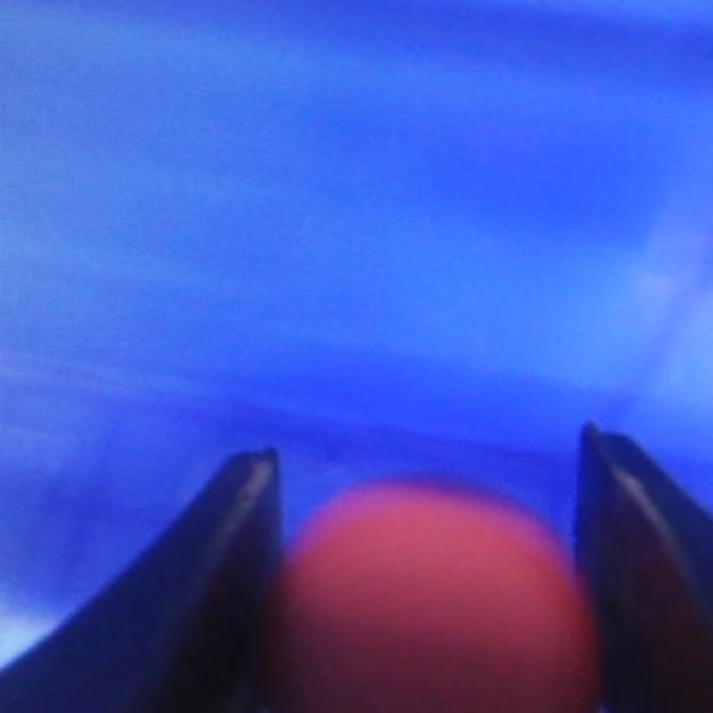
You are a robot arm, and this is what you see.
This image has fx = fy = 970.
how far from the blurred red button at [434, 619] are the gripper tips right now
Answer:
Distance is 2.1 centimetres.
